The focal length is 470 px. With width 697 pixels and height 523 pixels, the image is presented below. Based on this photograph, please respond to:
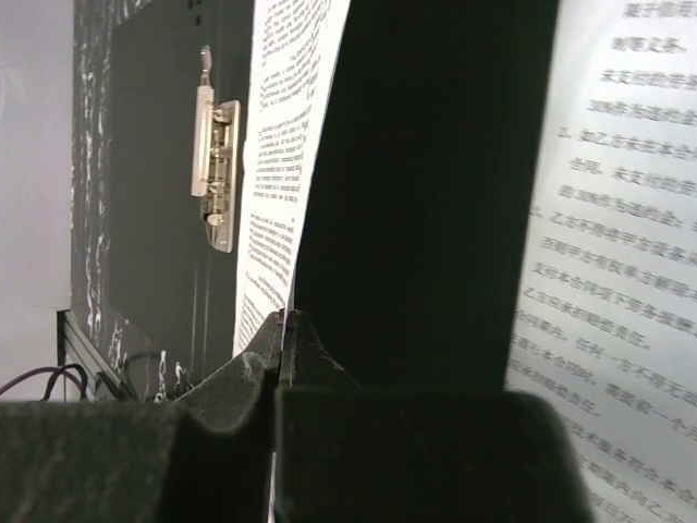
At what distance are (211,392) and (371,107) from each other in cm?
13.2

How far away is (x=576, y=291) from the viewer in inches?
6.05

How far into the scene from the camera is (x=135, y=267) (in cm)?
46.0

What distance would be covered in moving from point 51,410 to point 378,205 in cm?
15.4

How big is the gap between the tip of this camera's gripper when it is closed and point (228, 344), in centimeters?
18.7

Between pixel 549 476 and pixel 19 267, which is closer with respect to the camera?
pixel 549 476

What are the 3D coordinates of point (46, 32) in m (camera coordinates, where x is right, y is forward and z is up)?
(-0.435, 0.643, 0.330)

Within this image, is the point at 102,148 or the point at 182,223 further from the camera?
the point at 102,148

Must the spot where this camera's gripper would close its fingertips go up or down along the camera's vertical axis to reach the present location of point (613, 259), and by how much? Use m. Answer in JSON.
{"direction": "up", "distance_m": 0.020}

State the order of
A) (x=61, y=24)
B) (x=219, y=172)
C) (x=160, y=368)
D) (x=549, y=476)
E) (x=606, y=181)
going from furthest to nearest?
1. (x=61, y=24)
2. (x=160, y=368)
3. (x=219, y=172)
4. (x=606, y=181)
5. (x=549, y=476)

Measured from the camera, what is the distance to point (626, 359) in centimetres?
14.4

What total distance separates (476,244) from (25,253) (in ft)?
2.450

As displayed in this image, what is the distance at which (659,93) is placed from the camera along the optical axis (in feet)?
0.448

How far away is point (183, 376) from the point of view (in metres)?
0.383

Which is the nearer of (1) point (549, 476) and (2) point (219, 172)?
(1) point (549, 476)

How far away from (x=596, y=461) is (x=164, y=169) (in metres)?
0.365

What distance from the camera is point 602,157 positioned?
0.483 feet

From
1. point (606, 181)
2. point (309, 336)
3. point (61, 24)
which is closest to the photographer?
point (309, 336)

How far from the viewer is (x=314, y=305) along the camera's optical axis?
17.6cm

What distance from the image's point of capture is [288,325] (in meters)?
0.125

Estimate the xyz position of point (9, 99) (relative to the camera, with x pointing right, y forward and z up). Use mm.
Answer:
(-483, 631, 230)

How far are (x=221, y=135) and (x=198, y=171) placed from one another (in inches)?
1.19

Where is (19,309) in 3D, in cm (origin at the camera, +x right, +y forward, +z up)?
(-51.7, 69.6, -7.6)

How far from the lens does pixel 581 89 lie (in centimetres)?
15.1

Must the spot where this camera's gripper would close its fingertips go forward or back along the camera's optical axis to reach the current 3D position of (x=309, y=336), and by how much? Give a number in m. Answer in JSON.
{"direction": "back", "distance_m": 0.031}

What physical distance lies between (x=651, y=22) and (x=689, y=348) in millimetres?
90

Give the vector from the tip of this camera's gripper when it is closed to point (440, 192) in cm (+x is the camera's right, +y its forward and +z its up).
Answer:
(5.4, 3.1, 4.5)
